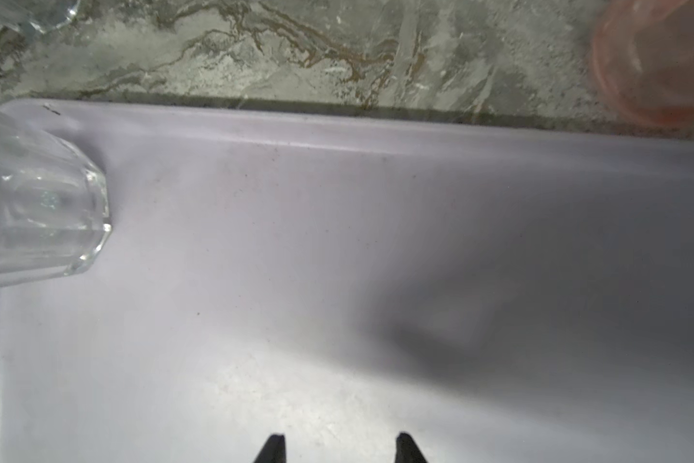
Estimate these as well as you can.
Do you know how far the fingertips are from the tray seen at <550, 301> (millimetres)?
101 millimetres

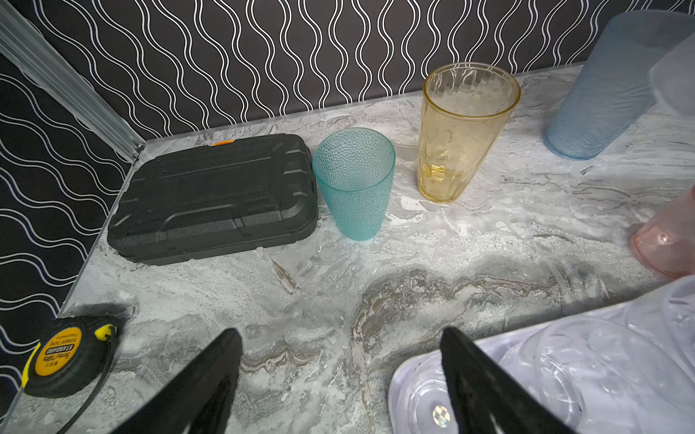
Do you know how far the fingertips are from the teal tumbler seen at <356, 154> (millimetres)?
199 millimetres

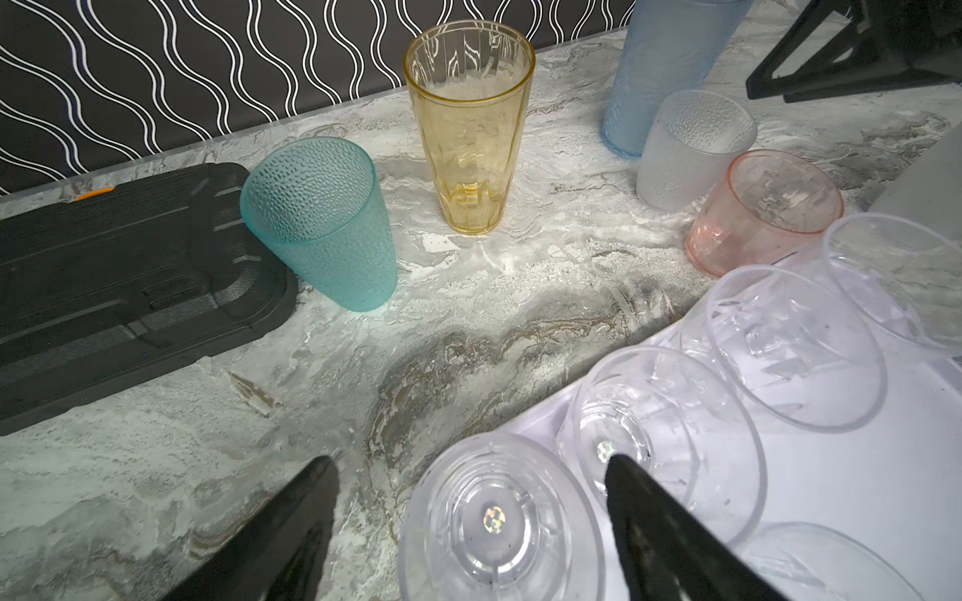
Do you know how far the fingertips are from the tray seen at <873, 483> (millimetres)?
297 millimetres

